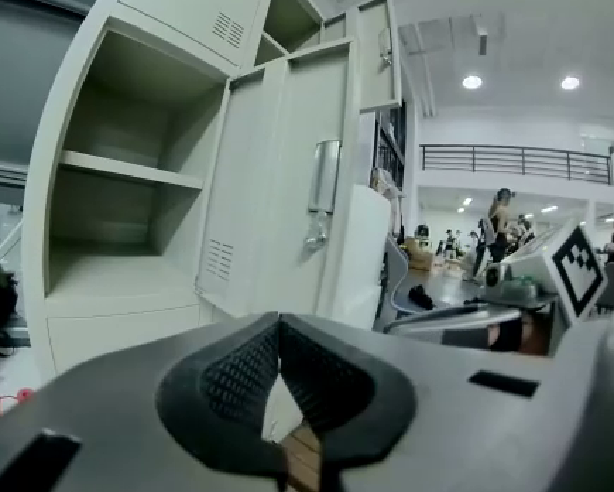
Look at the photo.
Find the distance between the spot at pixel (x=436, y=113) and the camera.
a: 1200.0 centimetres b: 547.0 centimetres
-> b
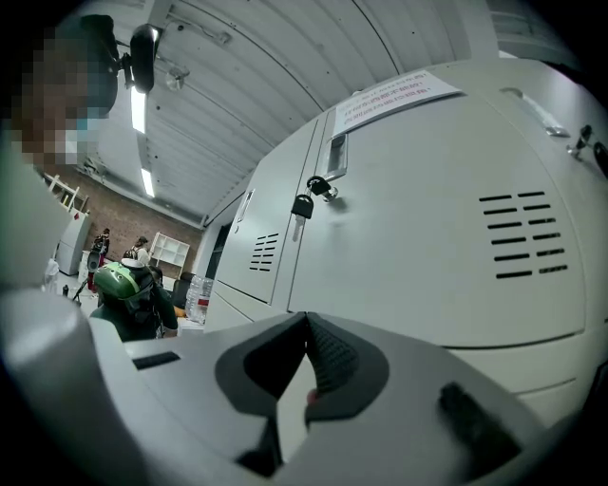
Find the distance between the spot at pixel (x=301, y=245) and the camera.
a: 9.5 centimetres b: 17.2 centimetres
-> b
